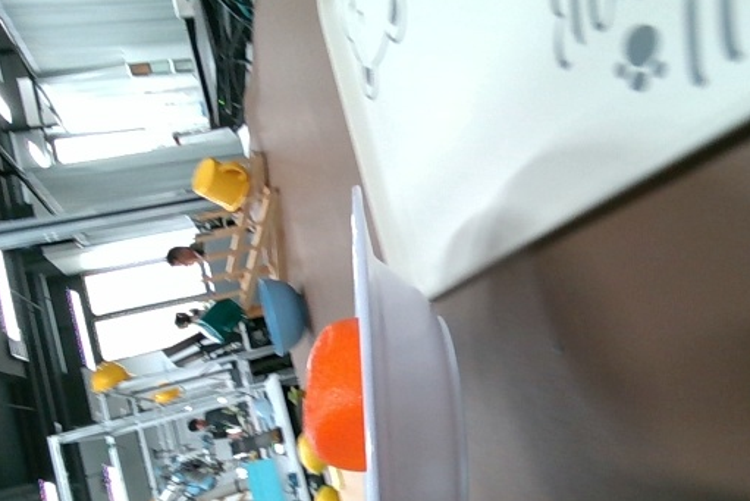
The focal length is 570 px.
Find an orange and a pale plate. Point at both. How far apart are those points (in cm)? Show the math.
Orange: at (333, 425), depth: about 23.0 cm
Pale plate: at (416, 429), depth: about 17.2 cm
Offset across the image: about 3.5 cm
Depth offset = 23.0 - 17.2 = 5.8 cm
Total distance = sqrt(offset across the image^2 + depth offset^2) = sqrt(3.5^2 + 5.8^2) = 6.8 cm
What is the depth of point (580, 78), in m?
0.206
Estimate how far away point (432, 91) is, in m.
0.318
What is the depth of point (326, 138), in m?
0.571
